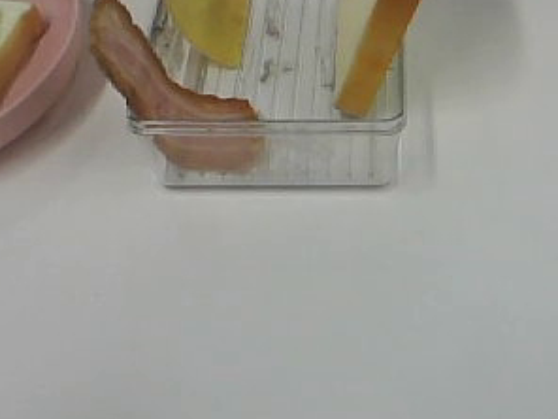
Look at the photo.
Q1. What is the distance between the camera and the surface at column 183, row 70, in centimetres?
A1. 52.2cm

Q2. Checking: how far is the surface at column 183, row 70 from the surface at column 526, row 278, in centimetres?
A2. 22.0cm

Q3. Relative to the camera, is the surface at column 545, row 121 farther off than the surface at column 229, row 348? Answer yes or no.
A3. yes

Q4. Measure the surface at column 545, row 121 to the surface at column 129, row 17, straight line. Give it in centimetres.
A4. 21.7cm

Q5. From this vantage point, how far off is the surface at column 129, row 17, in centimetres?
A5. 45.2cm

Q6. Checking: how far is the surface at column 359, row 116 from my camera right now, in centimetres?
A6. 49.3cm

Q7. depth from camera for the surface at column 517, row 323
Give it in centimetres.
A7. 40.7cm

